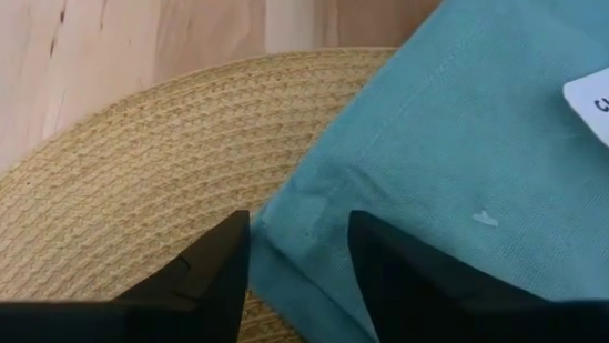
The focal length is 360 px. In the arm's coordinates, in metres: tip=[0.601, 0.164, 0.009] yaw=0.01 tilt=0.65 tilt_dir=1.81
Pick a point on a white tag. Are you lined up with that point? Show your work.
White tag: pixel (591, 91)
Where the gripper would land if lowered vertically: (299, 223)
Gap right in the image ≈ 0.084 m
Gap up in the image ≈ 0.036 m
Image right, in the arm's axes = (cos(yaw), sin(yaw)) = (cos(0.01), sin(0.01)) = (1.000, 0.010)
Image up, in the arm's axes = (-sin(yaw), cos(yaw)) = (-0.010, 1.000)
Move = gap right · image right + gap up · image up = 0.084 · (1.000, 0.010) + 0.036 · (-0.010, 1.000) = (0.084, 0.037) m
Target = tip + move = (0.601, 0.164) + (0.084, 0.037) = (0.685, 0.201) m
Length of the move = √(0.084² + 0.037²) = 0.092 m
Lined up (within 0.02 m)? 0.092 ≥ 0.02, so no
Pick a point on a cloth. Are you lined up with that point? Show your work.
Cloth: pixel (458, 152)
Where the gripper would land if lowered vertically: (299, 223)
Gap right in the image ≈ 0.047 m
Gap up in the image ≈ 0.020 m
Image right, in the arm's axes = (cos(yaw), sin(yaw)) = (cos(0.01), sin(0.01)) = (1.000, 0.010)
Image up, in the arm's axes = (-sin(yaw), cos(yaw)) = (-0.010, 1.000)
Move = gap right · image right + gap up · image up = 0.047 · (1.000, 0.010) + 0.020 · (-0.010, 1.000) = (0.047, 0.020) m
Target = tip + move = (0.601, 0.164) + (0.047, 0.020) = (0.648, 0.184) m
Length of the move = √(0.047² + 0.020²) = 0.051 m
Lined up (within 0.02 m)? 0.051 ≥ 0.02, so no
